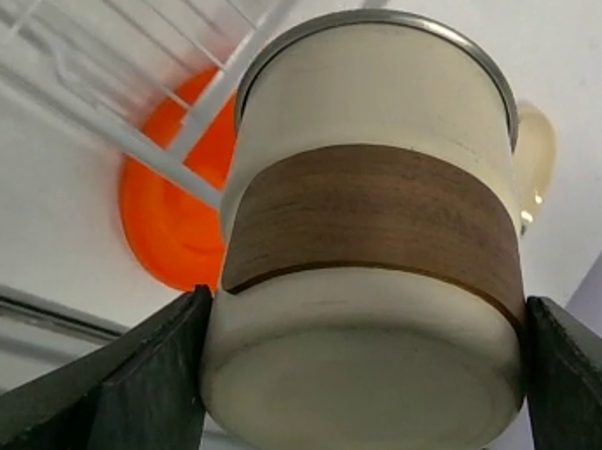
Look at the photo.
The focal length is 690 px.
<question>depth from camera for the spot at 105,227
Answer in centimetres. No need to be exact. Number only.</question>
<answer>40</answer>
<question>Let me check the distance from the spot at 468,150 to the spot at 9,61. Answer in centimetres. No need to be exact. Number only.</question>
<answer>26</answer>
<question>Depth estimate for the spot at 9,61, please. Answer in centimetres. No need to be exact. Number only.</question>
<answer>33</answer>
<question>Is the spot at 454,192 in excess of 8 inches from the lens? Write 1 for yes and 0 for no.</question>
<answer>0</answer>
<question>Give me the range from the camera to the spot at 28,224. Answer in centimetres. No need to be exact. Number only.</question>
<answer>37</answer>
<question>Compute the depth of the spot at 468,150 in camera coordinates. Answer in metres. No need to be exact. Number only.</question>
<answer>0.14</answer>
